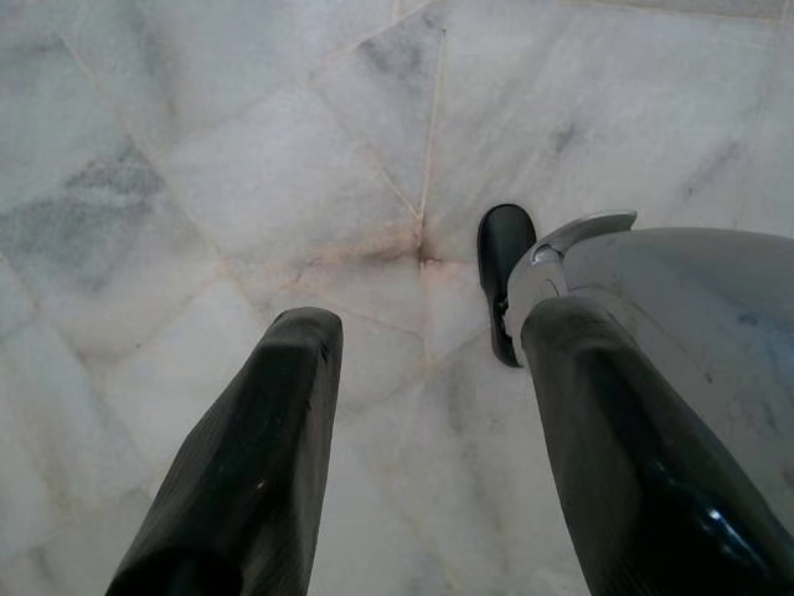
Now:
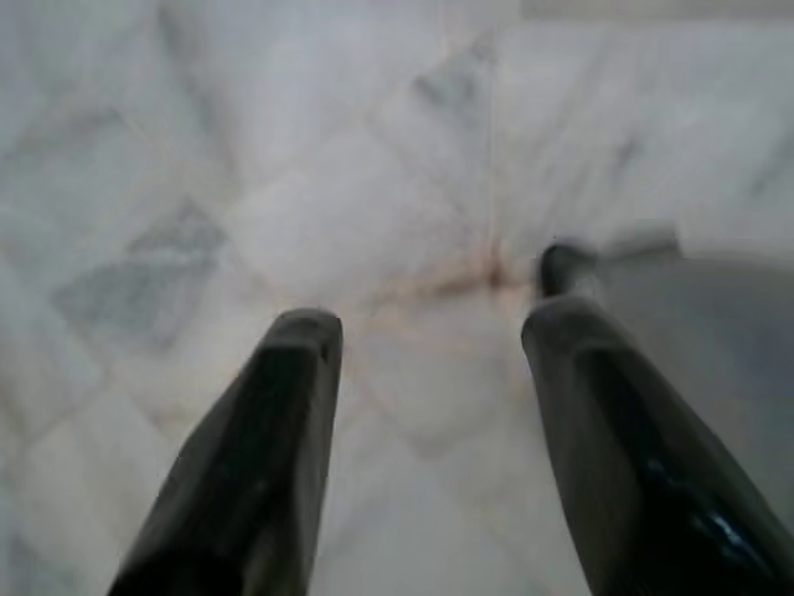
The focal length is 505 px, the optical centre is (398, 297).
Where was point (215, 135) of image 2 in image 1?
[159, 78]
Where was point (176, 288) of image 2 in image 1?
[110, 229]
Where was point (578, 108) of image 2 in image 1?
[522, 89]
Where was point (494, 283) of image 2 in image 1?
[420, 257]
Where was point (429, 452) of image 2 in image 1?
[343, 417]
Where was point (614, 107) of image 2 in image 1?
[559, 91]
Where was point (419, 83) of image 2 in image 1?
[367, 46]
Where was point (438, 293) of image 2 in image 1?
[365, 261]
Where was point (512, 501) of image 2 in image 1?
[419, 472]
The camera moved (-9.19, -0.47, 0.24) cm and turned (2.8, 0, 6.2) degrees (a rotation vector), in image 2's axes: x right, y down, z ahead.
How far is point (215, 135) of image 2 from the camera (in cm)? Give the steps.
Match in image 1: (159, 78)
Lens distortion: small
Without the rotation = (159, 78) rotated by (-2.8, 0, -6.2) degrees = (143, 133)
Disparity in x = 143 - 215 = -72 px
Pixels from centre = 143 - 398 = -255 px
Depth = (focal length * move right - pixels from centre * move ahead) / disparity = (505 * (-9.19) - (-255) * 0.24) / (-72) = (-4640.95 - (-61.2)) / (-72) = -4579.75 / (-72) = 63.6 cm
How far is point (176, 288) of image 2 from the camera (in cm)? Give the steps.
Match in image 1: (110, 229)
Lens distortion: small
Without the rotation = (110, 229) rotated by (-2.8, 0, -6.2) degrees = (107, 285)
Disparity in x = 107 - 176 = -69 px
Pixels from centre = 107 - 398 = -291 px
Depth = (focal length * move right - pixels from centre * move ahead) / disparity = (505 * (-9.19) - (-291) * 0.24) / (-69) = (-4640.95 - (-69.84)) / (-69) = -4571.11 / (-69) = 66.2 cm
